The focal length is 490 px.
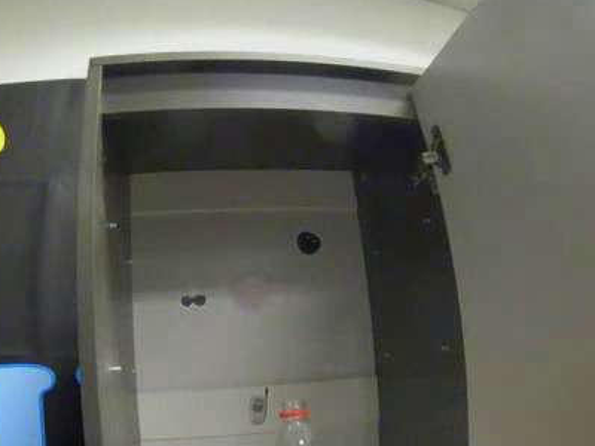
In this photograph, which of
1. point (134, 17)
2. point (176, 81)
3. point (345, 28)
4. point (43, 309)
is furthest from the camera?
point (345, 28)

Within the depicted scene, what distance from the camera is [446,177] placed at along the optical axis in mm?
516

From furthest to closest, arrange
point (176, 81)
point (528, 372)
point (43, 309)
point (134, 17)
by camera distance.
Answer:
point (134, 17) → point (43, 309) → point (176, 81) → point (528, 372)

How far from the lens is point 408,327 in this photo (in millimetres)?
604

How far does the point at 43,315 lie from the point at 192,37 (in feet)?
3.165

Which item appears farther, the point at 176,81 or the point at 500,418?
the point at 176,81

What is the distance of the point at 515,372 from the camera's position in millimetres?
379

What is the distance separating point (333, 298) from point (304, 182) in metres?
0.226

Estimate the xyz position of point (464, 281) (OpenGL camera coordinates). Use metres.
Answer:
(0.177, -0.061, -0.476)

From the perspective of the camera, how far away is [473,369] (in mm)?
441

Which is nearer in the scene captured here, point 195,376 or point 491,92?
point 491,92

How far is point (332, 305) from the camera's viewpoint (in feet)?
2.389

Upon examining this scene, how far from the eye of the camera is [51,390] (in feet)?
2.268

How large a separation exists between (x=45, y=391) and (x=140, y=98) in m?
0.587

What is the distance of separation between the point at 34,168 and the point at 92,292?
26.91 inches

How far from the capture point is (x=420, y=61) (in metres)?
1.466

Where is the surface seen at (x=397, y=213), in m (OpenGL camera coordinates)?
(0.139, 0.019, -0.652)

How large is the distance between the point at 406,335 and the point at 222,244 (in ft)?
1.029

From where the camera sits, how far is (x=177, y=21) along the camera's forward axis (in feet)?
4.187

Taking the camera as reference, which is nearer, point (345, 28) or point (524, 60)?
point (524, 60)

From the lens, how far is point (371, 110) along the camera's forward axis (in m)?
0.557

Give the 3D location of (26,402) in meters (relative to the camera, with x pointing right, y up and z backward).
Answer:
(-0.468, -0.337, -0.667)

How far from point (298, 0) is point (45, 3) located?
782mm
